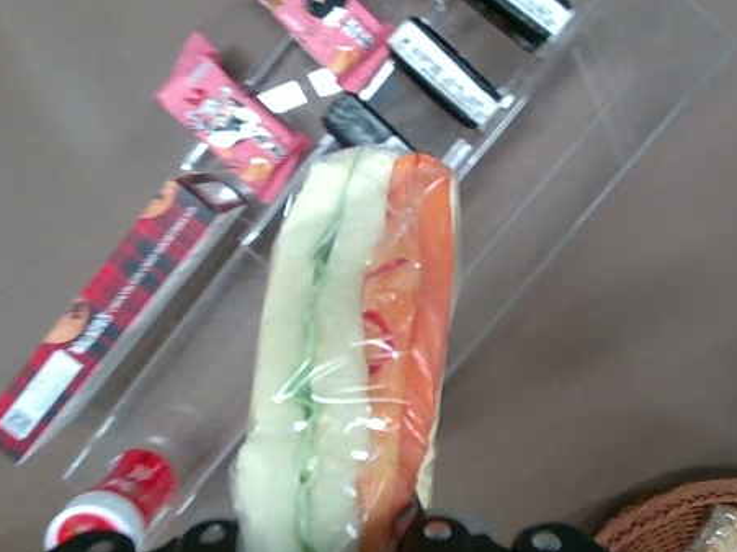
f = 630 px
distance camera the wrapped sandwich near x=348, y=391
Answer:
13.5 cm
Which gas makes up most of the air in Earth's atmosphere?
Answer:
Nitrogen
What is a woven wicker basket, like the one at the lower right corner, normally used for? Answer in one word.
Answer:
Holding
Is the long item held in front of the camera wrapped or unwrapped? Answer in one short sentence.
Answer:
It is wrapped in clear plastic.
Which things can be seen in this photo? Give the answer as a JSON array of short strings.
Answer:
["wrapped sandwich", "pink snack packets", "black packets with white labels", "red and black checked box", "red container with white cap", "clear plastic rack", "wicker basket", "black gripper fingers"]
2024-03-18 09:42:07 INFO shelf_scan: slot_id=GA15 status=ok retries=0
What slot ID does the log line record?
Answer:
GA15
